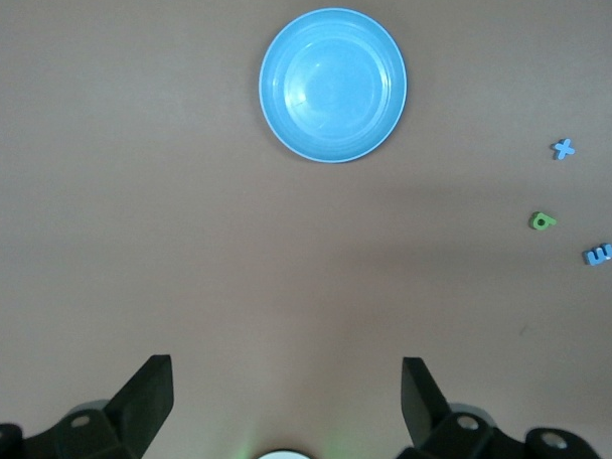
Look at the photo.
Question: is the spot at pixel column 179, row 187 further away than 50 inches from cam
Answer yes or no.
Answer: No.

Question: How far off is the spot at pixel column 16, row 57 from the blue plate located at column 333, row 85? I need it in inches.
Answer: Best guess: 17.7 inches.

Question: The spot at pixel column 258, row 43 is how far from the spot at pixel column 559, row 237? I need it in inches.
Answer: The distance is about 21.0 inches.

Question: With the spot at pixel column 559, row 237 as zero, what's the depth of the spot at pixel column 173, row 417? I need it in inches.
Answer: 3.6 inches more distance.

